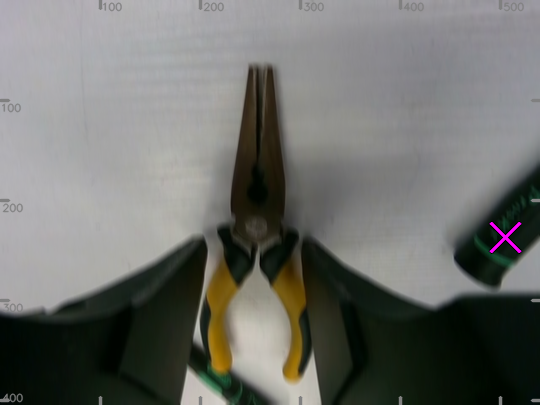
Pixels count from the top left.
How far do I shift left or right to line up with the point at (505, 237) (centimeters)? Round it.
right 9
